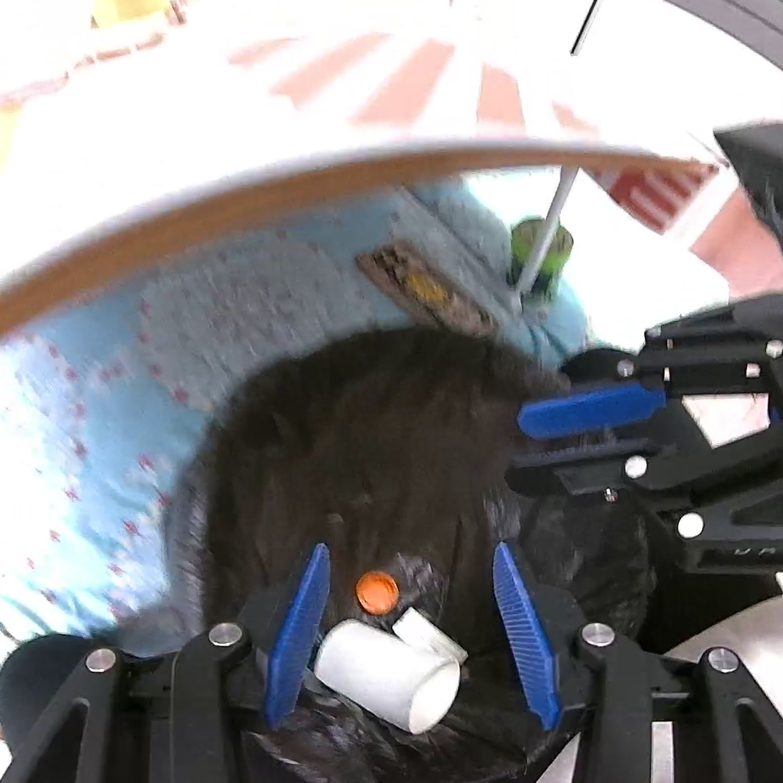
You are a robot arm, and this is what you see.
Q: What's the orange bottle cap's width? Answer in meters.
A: about 0.034 m
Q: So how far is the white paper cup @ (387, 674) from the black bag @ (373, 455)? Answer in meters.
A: about 0.144 m
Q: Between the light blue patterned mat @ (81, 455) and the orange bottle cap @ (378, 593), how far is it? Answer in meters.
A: about 0.273 m
